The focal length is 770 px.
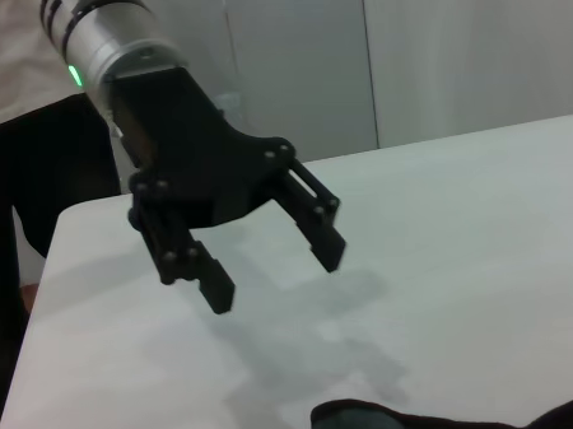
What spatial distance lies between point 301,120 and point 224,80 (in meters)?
0.223

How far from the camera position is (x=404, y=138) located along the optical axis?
6.111 feet

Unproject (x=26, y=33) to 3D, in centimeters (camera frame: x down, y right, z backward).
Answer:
(-30.1, -43.2, -132.7)

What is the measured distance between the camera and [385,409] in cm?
40.3

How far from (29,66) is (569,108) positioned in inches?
34.92

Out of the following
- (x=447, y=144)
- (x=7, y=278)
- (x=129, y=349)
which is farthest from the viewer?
(x=7, y=278)

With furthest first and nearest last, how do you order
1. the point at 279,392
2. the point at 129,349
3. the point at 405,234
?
the point at 405,234, the point at 129,349, the point at 279,392

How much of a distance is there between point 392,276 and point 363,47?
1488 mm

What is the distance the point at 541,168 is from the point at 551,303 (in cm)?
23.7

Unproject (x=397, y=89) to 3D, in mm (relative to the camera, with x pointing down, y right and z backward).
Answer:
(-299, 266, -1833)

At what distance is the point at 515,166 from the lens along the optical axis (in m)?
0.700

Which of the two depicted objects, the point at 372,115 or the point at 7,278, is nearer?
the point at 7,278

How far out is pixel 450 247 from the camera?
0.576 meters

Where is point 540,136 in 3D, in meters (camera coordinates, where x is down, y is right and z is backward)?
(-0.078, 0.254, -0.761)

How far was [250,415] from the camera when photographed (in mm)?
430

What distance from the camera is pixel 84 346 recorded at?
52.5 centimetres

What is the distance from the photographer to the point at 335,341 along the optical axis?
0.486 metres

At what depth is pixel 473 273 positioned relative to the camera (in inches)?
21.07

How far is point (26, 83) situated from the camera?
1.352m

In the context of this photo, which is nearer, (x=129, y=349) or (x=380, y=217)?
(x=129, y=349)

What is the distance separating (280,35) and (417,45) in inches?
16.46

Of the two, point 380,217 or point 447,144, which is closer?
point 380,217

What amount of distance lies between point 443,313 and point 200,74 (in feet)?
5.103
